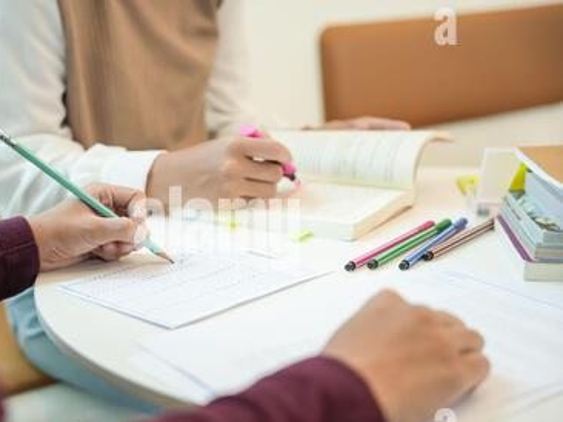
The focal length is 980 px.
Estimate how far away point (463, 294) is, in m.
0.878
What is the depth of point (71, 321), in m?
0.860
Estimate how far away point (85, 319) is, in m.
0.862
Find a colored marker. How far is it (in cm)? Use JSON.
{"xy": [386, 247], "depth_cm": 97.8}
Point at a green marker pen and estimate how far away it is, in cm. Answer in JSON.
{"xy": [409, 244], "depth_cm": 99.2}
